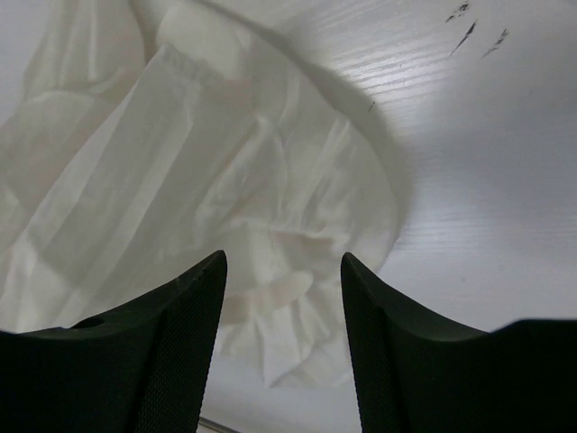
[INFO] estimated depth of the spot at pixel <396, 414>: 0.070 m
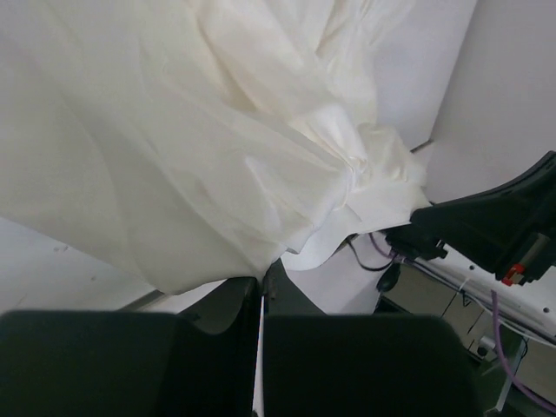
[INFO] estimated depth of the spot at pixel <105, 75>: 0.196 m
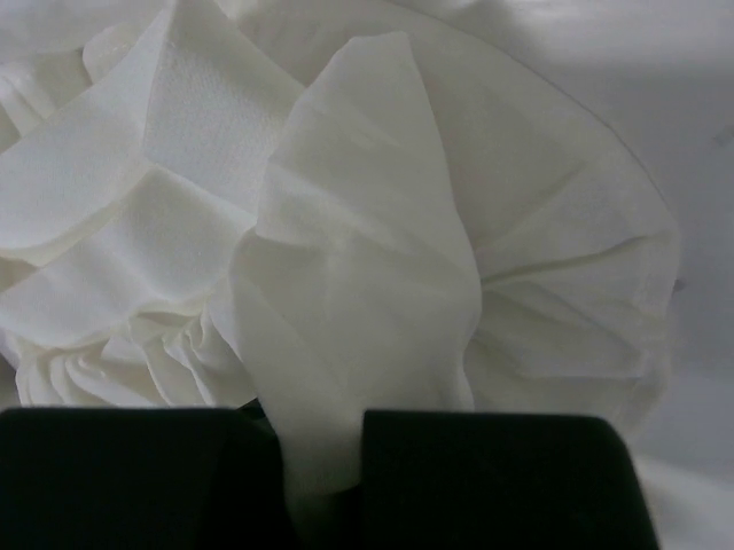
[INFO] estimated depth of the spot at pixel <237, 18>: 0.114 m
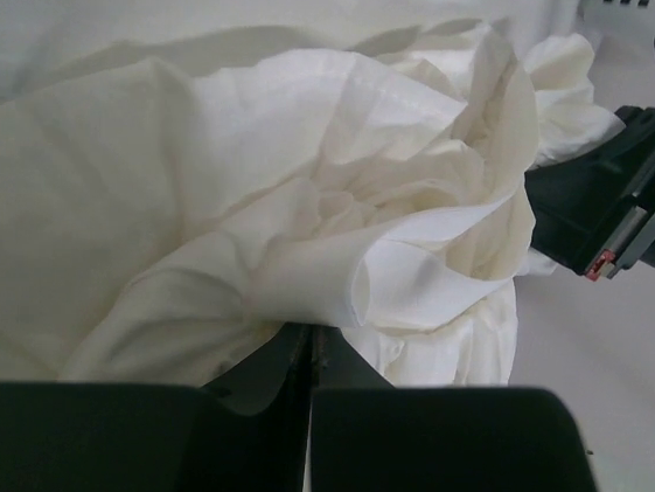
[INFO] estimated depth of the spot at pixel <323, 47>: 0.158 m
